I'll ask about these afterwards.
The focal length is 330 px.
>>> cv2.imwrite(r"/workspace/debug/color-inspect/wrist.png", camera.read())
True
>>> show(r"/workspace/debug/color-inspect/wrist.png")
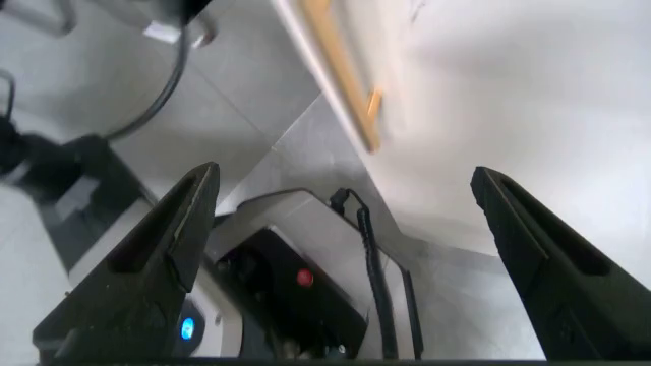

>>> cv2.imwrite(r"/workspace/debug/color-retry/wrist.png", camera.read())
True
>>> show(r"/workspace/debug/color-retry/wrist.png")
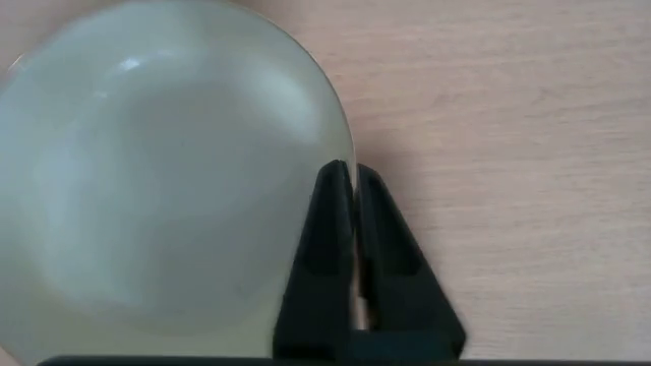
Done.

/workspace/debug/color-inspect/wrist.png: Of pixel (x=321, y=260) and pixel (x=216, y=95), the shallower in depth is pixel (x=321, y=260).
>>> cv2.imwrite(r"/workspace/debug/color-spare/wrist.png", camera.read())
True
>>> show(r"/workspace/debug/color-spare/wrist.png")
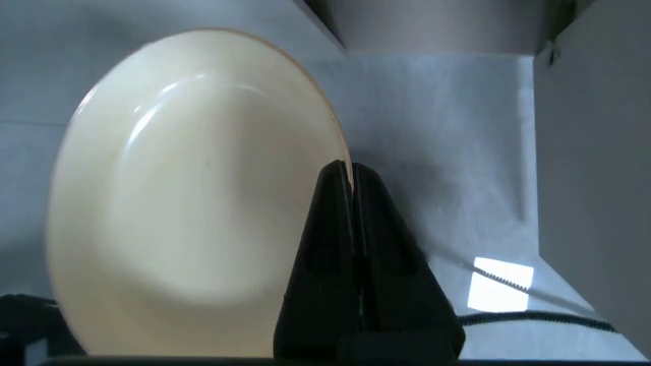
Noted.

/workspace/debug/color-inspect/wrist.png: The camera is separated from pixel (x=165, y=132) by 75.2 centimeters.
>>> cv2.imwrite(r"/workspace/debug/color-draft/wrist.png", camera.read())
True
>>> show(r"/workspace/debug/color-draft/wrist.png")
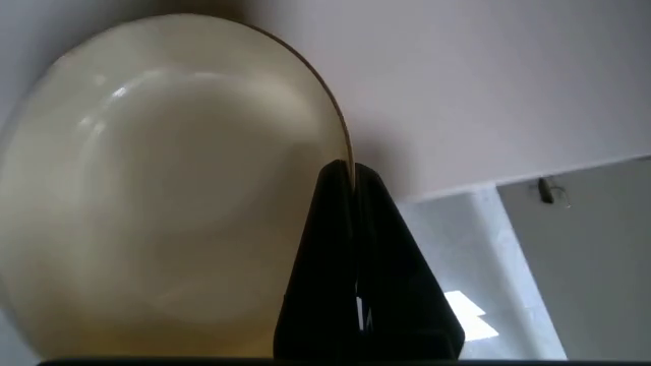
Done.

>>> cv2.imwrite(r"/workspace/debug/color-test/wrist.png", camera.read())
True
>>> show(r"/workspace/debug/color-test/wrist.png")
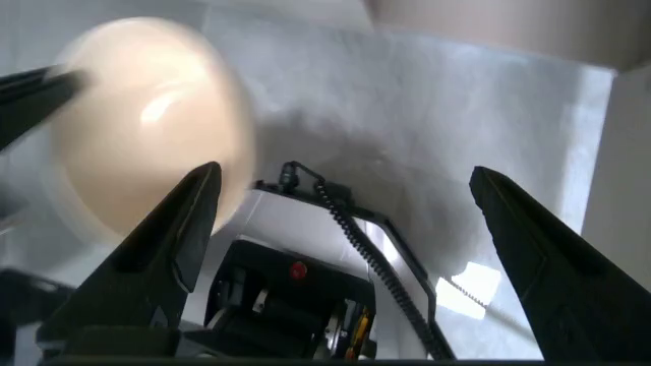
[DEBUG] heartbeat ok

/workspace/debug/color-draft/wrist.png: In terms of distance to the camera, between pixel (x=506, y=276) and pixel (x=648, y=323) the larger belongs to pixel (x=506, y=276).
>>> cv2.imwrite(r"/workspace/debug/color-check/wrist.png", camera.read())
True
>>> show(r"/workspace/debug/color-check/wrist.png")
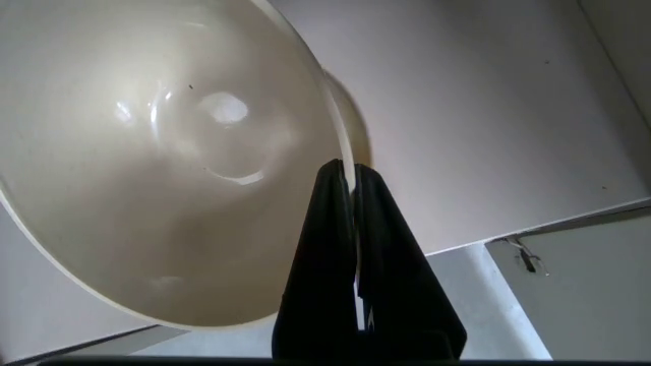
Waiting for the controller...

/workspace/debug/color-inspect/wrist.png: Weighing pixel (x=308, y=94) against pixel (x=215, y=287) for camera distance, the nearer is pixel (x=215, y=287).
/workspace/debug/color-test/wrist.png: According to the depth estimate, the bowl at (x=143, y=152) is 27.7 centimeters from the camera.
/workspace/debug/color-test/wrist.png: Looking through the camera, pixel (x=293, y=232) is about 57.1 centimeters away.
